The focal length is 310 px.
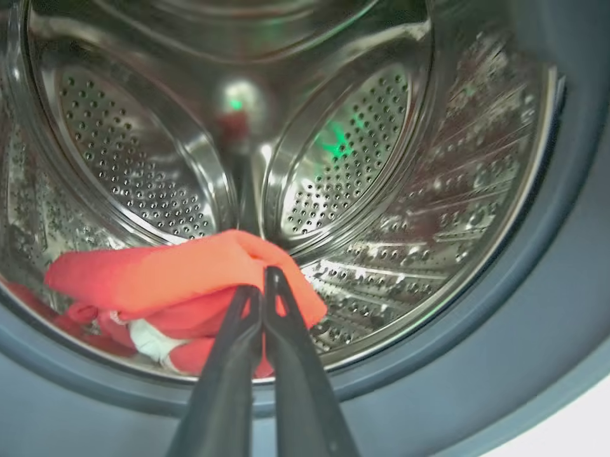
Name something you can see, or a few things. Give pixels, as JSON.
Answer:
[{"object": "steel drum", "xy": [133, 146]}, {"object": "grey ring", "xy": [596, 223]}]

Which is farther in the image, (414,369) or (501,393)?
(414,369)

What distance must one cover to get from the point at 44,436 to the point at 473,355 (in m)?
0.222

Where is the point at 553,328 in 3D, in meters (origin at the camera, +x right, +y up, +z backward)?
(0.112, -0.045, -0.148)

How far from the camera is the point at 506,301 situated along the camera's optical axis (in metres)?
0.172

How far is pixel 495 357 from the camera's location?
169 mm

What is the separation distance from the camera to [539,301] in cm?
15.7

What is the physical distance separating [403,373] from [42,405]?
8.11 inches

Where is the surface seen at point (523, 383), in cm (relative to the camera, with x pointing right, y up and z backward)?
(10.2, -7.3, -15.3)

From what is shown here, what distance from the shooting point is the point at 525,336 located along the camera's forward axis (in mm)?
159

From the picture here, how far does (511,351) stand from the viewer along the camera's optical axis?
6.40 inches

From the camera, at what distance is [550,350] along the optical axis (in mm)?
147

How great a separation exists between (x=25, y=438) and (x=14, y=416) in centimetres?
1.1

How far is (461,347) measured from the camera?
18.6cm

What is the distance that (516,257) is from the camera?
0.172 m

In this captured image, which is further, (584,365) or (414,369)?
(414,369)

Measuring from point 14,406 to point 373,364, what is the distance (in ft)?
0.670

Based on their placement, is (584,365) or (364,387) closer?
(584,365)
